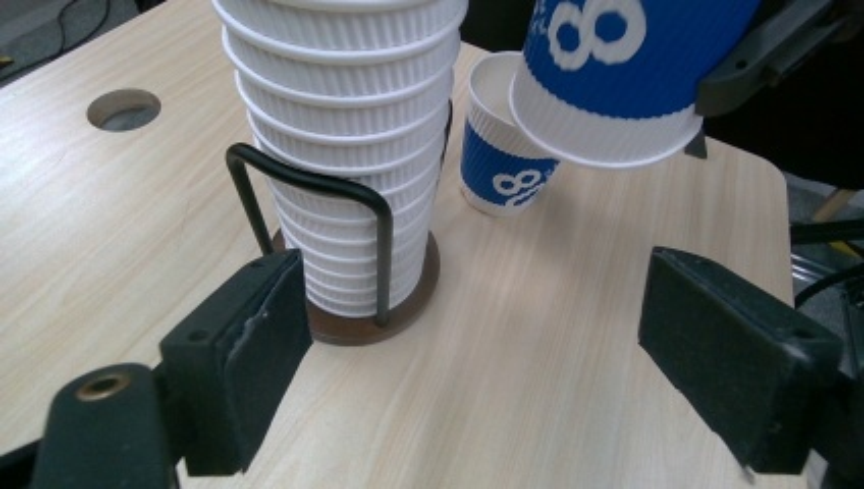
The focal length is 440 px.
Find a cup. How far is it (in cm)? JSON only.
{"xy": [508, 168], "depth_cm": 28.0}
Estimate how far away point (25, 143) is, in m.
0.31
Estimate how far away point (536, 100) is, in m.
0.17
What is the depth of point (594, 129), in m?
0.16
